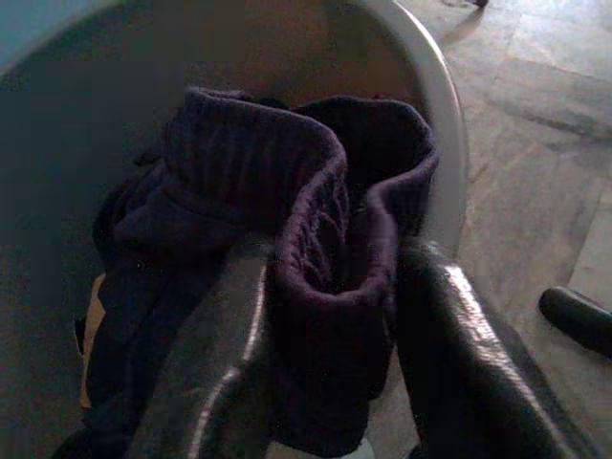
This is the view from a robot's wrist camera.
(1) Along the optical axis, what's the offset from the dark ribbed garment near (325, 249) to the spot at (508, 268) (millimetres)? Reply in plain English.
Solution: The spot at (508, 268) sits deeper in the scene than the dark ribbed garment near (325, 249), by 569 mm.
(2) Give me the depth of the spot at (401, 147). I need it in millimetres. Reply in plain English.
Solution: Seen from the camera, the spot at (401, 147) lies at a depth of 130 mm.
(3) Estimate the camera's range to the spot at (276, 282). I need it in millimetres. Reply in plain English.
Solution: The spot at (276, 282) lies at roughly 71 mm from the camera.
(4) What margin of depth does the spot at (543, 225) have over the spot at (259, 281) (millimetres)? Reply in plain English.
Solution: Behind the spot at (259, 281), at a greater camera distance, sits the spot at (543, 225), by 607 mm.
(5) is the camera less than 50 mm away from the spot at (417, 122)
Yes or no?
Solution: no
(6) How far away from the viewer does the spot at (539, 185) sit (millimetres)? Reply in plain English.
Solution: From where the picture was taken, the spot at (539, 185) is about 712 mm away.
